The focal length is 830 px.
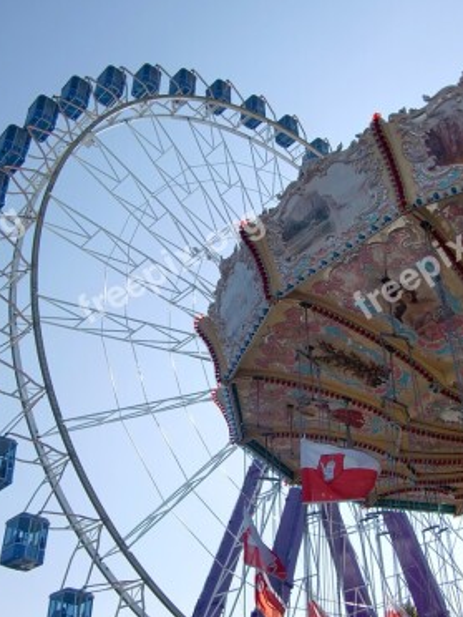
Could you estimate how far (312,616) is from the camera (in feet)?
48.0

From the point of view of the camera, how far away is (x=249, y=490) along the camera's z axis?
1967 cm

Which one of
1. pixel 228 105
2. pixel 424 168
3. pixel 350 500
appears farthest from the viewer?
pixel 228 105

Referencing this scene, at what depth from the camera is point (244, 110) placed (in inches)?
905

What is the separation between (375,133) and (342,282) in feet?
6.40

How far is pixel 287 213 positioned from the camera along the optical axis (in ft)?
33.1

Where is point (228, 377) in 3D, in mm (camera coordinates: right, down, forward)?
(-48, 984, 11864)

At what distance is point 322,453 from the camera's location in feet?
34.8

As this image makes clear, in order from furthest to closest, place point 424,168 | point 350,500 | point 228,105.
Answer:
point 228,105
point 350,500
point 424,168

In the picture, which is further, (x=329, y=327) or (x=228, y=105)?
(x=228, y=105)

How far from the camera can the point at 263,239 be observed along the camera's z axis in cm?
1008

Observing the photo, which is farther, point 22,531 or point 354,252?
point 22,531

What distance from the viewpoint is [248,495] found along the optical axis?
19.6m

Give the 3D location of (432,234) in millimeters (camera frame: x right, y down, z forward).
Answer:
(2275, -836, 9487)

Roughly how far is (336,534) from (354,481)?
808cm

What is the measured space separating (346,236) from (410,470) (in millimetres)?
6053

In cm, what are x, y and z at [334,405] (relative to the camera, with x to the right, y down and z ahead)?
(156, 147, 1264)

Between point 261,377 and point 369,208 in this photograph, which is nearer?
point 369,208

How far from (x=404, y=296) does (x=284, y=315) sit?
5.02 ft

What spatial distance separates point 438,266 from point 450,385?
9.18ft

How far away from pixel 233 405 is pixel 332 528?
6.51 m

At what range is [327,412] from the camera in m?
12.8

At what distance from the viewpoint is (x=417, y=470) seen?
549 inches
